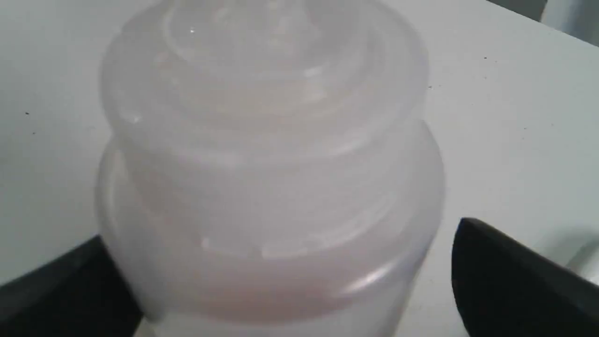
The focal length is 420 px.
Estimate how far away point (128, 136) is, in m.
0.288
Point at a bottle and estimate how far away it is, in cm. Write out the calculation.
Pixel: (271, 164)
Edge pixels: (99, 168), (443, 168)
Span in the image = 443 - 99 = 344 px
Actual span ~ 22.7 cm
Depth = focal length * actual span / span in the image = 420 * 22.7 / 344 = 27.7 cm
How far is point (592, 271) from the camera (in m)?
0.227
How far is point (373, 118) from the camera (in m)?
0.306
